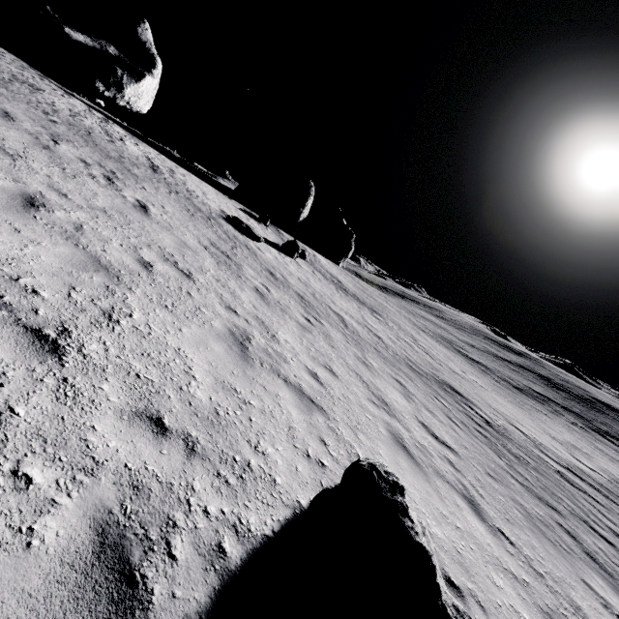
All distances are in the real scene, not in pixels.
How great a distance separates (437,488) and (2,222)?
8.36 m

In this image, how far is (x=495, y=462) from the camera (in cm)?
1001

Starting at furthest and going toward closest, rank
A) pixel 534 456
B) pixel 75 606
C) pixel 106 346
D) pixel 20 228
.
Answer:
pixel 534 456 > pixel 20 228 > pixel 106 346 > pixel 75 606

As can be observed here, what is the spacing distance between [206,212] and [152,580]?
1560cm

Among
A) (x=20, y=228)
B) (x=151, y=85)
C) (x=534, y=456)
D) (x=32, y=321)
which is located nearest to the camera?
(x=32, y=321)

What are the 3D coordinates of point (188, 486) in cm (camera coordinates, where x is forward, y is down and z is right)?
(281, 160, -110)

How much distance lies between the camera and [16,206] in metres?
4.85

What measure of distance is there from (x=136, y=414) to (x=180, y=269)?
4.65 m

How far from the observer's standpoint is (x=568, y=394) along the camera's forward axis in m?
43.1

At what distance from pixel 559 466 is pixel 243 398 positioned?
58.5 ft

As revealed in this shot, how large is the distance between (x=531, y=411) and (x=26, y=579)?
31.5 m

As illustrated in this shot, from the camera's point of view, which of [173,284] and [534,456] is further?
[534,456]

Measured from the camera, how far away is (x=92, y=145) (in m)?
11.8

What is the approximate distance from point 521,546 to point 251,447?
616 cm

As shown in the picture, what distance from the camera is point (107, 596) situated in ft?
6.18

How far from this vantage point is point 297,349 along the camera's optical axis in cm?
765

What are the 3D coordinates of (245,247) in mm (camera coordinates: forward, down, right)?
(14836, -2990, -3083)

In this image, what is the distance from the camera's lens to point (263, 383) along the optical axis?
5211mm

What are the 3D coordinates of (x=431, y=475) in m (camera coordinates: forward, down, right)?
(6.36, 3.41, 2.51)

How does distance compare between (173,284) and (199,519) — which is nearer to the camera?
(199,519)

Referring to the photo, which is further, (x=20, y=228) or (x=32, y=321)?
(x=20, y=228)

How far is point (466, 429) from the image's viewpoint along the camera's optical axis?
11.5m

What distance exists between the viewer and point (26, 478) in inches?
82.9
